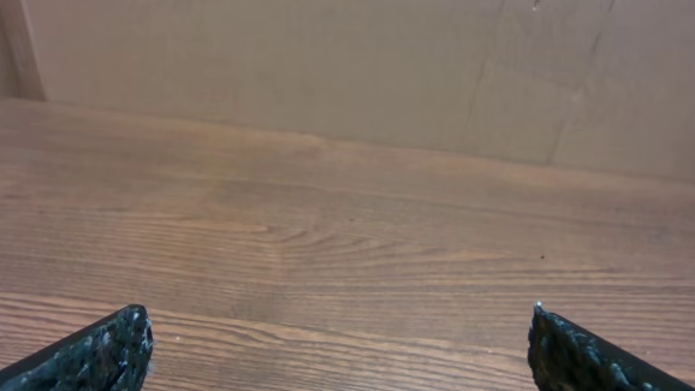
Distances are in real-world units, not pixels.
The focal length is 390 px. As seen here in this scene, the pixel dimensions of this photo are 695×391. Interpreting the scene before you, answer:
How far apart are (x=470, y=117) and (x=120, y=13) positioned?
1.754 feet

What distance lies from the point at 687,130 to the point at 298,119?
0.598 meters

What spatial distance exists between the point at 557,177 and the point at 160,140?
580 mm

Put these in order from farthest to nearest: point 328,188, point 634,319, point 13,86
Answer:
point 13,86 > point 328,188 > point 634,319

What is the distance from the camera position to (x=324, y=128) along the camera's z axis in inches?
24.39

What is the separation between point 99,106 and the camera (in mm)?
620

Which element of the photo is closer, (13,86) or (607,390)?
(607,390)

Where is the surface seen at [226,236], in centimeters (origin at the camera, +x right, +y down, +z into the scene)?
(-11.8, 4.0, 38.1)

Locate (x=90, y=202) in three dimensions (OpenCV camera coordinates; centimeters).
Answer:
(-26.8, 0.8, 40.4)

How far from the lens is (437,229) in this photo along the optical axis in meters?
0.431

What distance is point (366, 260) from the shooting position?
0.374m

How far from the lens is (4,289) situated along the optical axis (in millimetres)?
297

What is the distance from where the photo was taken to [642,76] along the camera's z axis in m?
0.558

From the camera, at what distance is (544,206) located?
0.501m

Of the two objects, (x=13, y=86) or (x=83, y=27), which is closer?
(x=83, y=27)

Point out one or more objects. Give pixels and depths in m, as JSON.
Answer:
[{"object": "tan wall", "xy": [320, 46], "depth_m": 0.558}]

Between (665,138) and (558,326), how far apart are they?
692 mm

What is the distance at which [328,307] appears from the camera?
31.8cm
